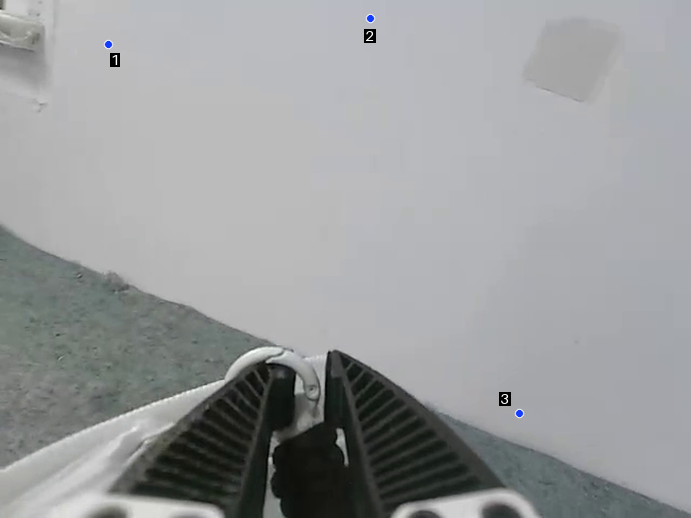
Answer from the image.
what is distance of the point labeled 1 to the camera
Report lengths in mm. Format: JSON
{"estimate_mm": 513}
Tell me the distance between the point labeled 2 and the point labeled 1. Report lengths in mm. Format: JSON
{"estimate_mm": 288}
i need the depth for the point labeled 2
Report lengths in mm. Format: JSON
{"estimate_mm": 421}
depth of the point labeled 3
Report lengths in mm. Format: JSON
{"estimate_mm": 483}
